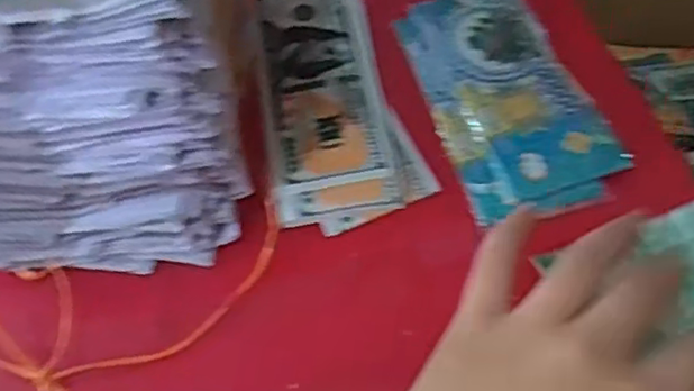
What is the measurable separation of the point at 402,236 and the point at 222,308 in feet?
0.311

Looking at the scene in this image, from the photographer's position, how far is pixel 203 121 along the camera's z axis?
31.2 cm

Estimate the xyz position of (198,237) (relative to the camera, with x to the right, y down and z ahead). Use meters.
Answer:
(-0.073, 0.021, 0.354)

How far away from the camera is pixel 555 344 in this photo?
236mm

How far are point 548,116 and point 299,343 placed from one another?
0.572 feet

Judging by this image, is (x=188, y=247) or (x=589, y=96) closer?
(x=188, y=247)

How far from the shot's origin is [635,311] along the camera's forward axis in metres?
0.251

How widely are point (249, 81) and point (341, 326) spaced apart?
0.152 metres

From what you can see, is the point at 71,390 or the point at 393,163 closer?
the point at 71,390

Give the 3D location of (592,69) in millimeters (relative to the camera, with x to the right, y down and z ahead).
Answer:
(136, -70, 407)

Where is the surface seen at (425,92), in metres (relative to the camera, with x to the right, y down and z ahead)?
(0.043, -0.057, 0.405)

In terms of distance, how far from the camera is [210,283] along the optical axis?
0.353m

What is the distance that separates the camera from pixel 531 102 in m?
0.387

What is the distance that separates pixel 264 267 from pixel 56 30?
0.485 ft

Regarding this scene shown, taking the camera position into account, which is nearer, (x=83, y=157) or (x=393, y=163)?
(x=83, y=157)

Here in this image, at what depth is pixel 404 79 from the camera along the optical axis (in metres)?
0.410

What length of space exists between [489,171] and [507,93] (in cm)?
4.9

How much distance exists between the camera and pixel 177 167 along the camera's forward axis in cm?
32.1

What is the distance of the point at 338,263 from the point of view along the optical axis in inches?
14.12

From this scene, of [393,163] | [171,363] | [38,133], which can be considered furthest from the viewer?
[393,163]

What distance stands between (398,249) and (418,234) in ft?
0.043

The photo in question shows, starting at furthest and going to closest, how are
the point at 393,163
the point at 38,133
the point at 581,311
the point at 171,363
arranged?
the point at 393,163 → the point at 171,363 → the point at 38,133 → the point at 581,311

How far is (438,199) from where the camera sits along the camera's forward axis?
14.61 inches
